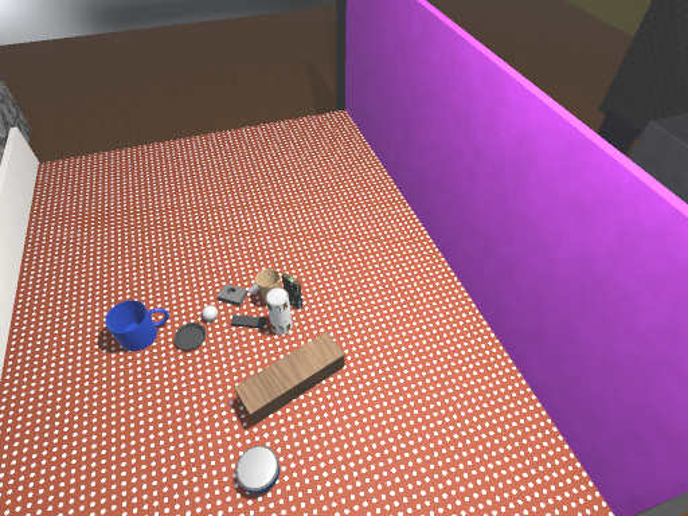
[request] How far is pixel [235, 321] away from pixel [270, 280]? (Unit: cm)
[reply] 13.9
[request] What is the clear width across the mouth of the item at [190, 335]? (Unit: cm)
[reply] 6.9
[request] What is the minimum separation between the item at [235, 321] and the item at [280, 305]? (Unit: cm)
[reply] 2.0
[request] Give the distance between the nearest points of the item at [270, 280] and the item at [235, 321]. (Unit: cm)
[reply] 4.2
